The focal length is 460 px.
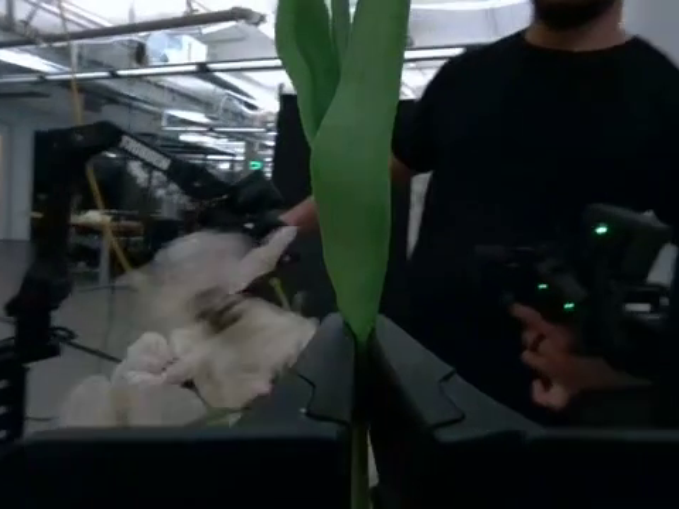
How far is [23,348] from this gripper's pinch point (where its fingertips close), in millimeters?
901

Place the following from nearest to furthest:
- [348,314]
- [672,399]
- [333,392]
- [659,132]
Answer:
[333,392], [348,314], [672,399], [659,132]

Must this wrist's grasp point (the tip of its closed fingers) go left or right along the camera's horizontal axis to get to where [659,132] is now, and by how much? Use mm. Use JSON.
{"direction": "right", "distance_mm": 367}

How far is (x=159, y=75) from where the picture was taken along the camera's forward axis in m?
4.93

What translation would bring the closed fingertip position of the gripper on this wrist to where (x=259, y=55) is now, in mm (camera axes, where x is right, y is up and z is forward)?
(-847, 2100, 4663)

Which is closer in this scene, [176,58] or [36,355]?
[36,355]

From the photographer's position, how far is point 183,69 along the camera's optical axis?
15.927 ft

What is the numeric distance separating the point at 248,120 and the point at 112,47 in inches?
63.19

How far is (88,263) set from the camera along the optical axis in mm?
5105

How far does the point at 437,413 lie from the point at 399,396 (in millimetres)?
12

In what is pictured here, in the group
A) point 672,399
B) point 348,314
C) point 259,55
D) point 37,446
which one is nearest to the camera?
point 37,446

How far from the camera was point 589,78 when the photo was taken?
0.58m

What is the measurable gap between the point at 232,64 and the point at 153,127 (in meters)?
1.15

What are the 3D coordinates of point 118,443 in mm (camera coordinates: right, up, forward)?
(-17, -14, 34)

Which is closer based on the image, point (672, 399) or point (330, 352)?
point (330, 352)

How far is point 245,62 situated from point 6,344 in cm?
457.5

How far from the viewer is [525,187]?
0.59 meters

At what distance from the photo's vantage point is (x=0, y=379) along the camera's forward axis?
0.75m

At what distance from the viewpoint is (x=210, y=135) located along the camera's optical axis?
5071 mm

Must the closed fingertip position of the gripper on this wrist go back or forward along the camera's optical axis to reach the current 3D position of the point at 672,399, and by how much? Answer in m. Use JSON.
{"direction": "forward", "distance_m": 0.084}

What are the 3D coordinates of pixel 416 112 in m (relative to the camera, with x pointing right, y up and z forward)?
(0.120, 0.222, 0.723)

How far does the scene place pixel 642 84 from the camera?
0.56 m

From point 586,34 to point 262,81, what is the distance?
4.86 meters

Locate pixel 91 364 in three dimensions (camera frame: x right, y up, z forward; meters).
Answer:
(-1.630, -0.719, 2.922)

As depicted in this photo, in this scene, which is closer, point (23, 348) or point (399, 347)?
point (399, 347)

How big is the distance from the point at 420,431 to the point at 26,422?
97.2 cm

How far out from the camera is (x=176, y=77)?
4.94 meters
